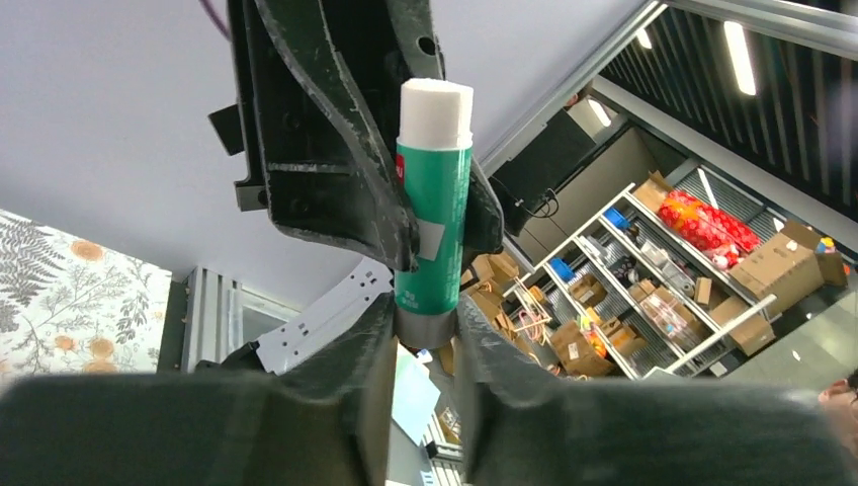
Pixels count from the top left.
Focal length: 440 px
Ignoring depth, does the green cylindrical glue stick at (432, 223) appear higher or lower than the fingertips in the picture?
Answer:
higher
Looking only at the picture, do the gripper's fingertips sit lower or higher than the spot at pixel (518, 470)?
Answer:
higher
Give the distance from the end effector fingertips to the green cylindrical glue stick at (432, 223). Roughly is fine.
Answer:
~4 cm
